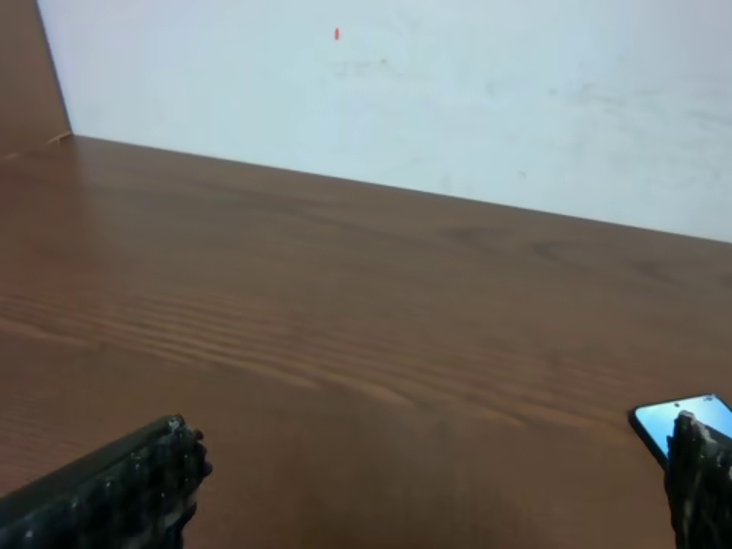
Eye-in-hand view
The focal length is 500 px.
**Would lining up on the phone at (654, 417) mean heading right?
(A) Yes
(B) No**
(A) Yes

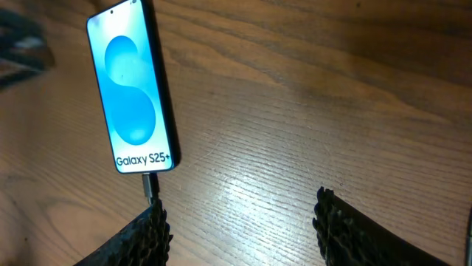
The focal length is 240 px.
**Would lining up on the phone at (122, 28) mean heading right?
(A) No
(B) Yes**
(A) No

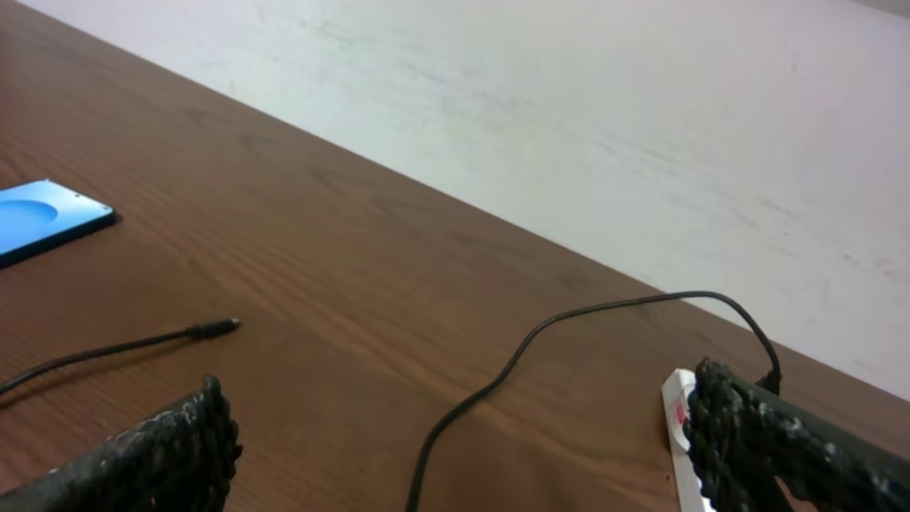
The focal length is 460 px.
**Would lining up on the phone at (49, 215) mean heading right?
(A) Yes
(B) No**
(B) No

